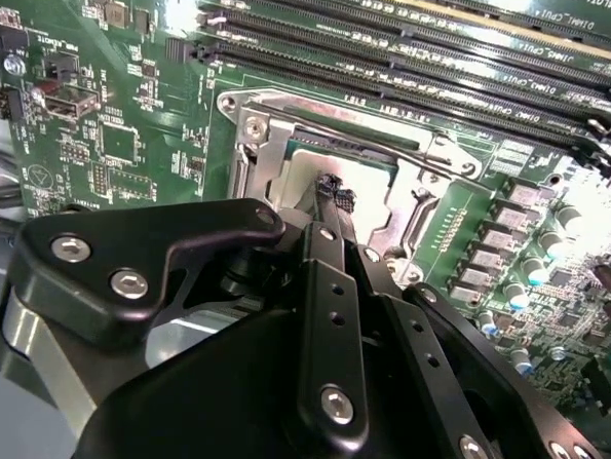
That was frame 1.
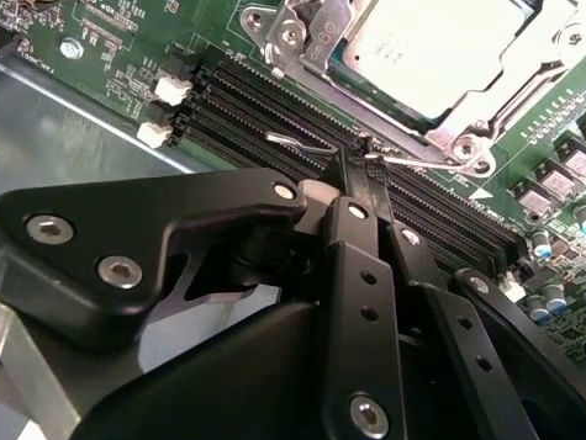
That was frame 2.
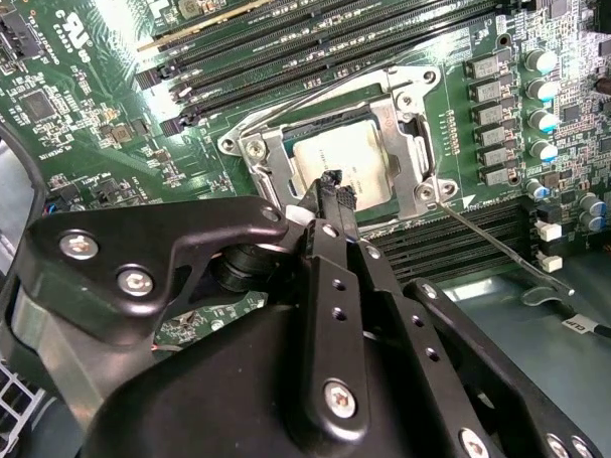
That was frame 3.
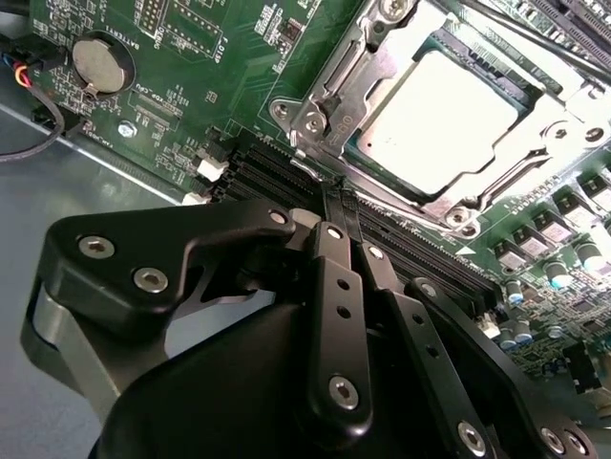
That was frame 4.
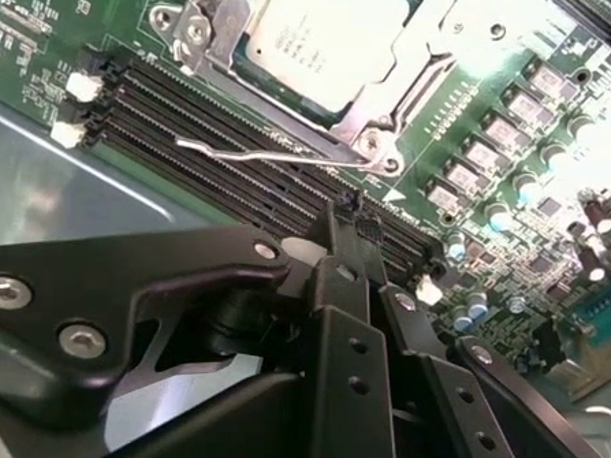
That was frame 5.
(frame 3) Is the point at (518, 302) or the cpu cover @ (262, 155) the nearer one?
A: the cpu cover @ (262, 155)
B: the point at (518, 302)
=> A: the cpu cover @ (262, 155)
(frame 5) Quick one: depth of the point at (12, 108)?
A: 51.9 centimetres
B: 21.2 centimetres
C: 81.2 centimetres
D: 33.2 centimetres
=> B: 21.2 centimetres
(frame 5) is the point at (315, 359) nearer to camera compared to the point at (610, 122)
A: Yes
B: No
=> A: Yes
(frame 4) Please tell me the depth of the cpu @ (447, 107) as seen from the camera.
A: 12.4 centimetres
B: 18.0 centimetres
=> A: 12.4 centimetres
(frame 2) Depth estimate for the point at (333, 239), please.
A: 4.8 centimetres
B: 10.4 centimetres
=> B: 10.4 centimetres
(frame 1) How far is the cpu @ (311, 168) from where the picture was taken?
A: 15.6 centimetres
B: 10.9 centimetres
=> A: 15.6 centimetres
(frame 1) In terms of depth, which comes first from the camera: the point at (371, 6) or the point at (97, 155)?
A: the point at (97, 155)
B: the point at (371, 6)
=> B: the point at (371, 6)
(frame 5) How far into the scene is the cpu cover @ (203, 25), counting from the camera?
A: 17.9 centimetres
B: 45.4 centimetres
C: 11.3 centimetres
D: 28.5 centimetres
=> A: 17.9 centimetres
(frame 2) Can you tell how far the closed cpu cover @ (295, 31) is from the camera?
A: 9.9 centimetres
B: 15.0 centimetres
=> B: 15.0 centimetres
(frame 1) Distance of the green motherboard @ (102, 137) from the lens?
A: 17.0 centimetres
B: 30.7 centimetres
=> A: 17.0 centimetres
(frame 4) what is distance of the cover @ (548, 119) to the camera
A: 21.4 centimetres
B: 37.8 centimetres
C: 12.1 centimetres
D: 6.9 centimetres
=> C: 12.1 centimetres
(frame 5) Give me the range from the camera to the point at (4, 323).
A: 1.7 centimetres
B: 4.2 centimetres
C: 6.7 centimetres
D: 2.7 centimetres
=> C: 6.7 centimetres
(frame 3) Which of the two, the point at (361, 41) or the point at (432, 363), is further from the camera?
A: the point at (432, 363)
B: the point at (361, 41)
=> B: the point at (361, 41)
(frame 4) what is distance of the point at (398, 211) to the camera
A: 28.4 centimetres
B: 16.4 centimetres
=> B: 16.4 centimetres
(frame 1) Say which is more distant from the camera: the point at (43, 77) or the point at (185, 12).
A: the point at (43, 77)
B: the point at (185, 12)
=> A: the point at (43, 77)
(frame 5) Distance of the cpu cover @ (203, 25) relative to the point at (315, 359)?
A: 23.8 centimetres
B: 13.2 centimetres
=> B: 13.2 centimetres
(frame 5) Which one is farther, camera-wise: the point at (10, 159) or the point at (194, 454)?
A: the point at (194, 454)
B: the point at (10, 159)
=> B: the point at (10, 159)
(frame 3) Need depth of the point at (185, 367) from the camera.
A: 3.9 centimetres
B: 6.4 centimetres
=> B: 6.4 centimetres
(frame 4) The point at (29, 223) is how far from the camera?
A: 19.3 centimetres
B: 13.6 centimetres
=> B: 13.6 centimetres
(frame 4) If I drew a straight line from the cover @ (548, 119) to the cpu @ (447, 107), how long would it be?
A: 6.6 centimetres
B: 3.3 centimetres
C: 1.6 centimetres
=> B: 3.3 centimetres
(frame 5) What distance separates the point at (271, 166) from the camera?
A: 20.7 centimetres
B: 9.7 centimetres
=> A: 20.7 centimetres
